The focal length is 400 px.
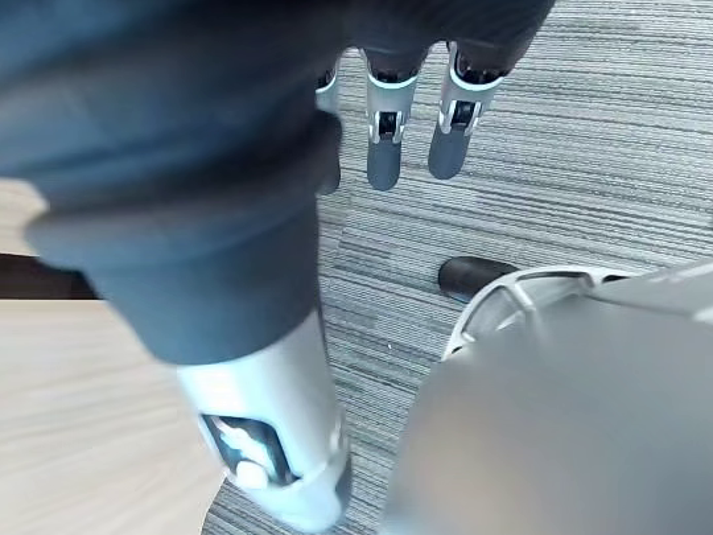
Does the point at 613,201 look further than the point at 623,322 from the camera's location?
Yes

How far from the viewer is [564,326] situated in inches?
5.40

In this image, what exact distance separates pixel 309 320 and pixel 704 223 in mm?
615

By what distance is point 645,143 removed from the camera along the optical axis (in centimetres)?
52.6

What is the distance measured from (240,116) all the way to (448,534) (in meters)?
0.12

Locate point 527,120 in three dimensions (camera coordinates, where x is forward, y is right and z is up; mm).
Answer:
(569, 233, 202)

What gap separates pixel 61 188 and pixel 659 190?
0.63 metres

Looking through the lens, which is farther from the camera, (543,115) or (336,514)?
(543,115)

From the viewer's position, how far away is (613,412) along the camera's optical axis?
0.12m

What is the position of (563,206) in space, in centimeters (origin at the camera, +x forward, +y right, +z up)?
(54.8, 27.2, 8.0)

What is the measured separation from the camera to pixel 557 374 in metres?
0.15

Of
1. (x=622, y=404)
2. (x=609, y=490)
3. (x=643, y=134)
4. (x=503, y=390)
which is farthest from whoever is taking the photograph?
(x=643, y=134)

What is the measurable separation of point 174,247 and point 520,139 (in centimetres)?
61.2

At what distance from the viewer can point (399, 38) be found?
6.6 cm

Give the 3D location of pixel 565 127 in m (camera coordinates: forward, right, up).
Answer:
(0.554, 0.277, 0.187)

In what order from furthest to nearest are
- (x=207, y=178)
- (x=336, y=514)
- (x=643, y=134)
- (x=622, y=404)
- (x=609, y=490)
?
(x=643, y=134), (x=622, y=404), (x=609, y=490), (x=336, y=514), (x=207, y=178)

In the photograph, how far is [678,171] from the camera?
51.4 centimetres

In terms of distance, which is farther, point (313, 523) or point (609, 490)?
point (609, 490)

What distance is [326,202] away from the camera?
0.65m

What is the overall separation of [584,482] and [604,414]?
0.03 m

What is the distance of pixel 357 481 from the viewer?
60.4cm

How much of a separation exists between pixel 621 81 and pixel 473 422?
1.889 feet

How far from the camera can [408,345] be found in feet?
1.96
